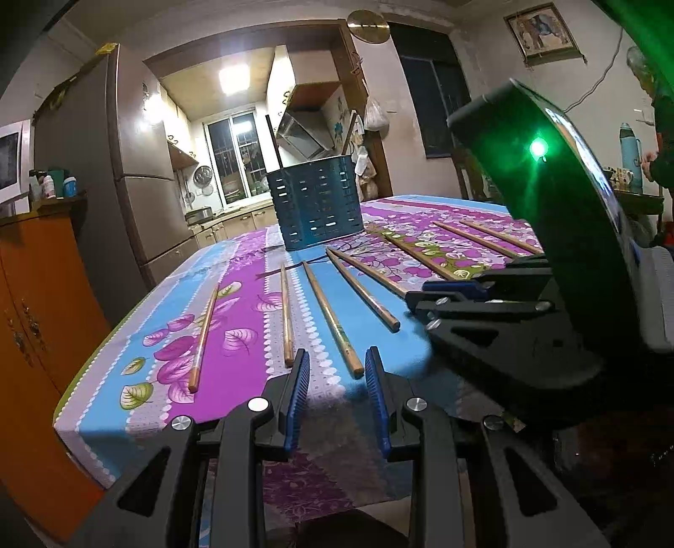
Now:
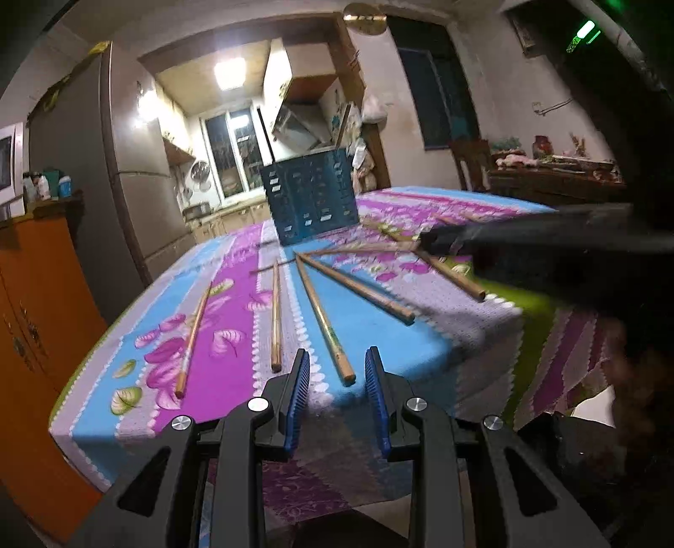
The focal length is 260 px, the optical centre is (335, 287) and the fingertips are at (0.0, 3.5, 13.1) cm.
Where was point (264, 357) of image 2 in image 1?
[276, 354]
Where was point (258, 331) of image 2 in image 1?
[269, 329]
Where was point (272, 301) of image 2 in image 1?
[281, 302]
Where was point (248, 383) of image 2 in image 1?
[262, 378]
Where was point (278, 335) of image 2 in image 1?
[289, 333]
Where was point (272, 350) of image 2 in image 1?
[284, 346]
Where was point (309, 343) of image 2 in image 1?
[320, 341]
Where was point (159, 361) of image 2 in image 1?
[170, 359]
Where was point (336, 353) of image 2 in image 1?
[345, 349]
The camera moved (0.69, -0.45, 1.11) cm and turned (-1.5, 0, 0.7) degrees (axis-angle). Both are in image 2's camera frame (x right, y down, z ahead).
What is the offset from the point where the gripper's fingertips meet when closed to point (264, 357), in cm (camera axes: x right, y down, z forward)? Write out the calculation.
In image 1: (276, 354)
Lens distortion: too large to triangulate
Depth ≈ 16.8 cm
Right of the camera ≈ -4.9 cm
Down from the camera ≈ 4.8 cm
Offset = (right, down, depth) - fingertips = (-4.9, 4.8, 16.8) - (0.0, 3.5, 13.1) = (-4.9, 1.3, 3.7) cm
Is that point where the fingertips would close? no
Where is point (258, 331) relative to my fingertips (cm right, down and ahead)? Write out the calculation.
In image 1: (269, 329)
Lens distortion: too large to triangulate
Depth ≈ 20.2 cm
Right of the camera ≈ -6.3 cm
Down from the camera ≈ 3.6 cm
Offset = (right, down, depth) - fingertips = (-6.3, 3.6, 20.2) - (0.0, 3.5, 13.1) = (-6.3, 0.1, 7.1) cm
Is that point where the fingertips would close? no
